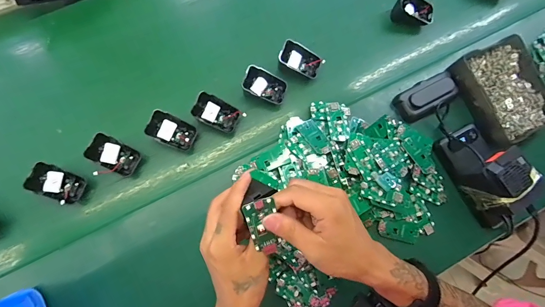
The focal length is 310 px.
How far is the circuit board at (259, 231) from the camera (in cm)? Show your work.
Endpoints: (255, 200), (273, 253)
Physical size ≈ 5.7 cm
Apparent size = √((273 - 255)² + (253 - 200)²) = 56 px
Depth = focal length · physical size / apparent size = 310 · 5.7 / 56 = 31.6 cm
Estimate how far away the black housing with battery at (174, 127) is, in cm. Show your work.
Endpoints: (149, 120), (194, 142)
Physical size ≈ 7.5 cm
Apparent size = √((194 - 149)² + (142 - 120)²) = 50 px
Depth = focal length · physical size / apparent size = 310 · 7.5 / 50 = 46.5 cm
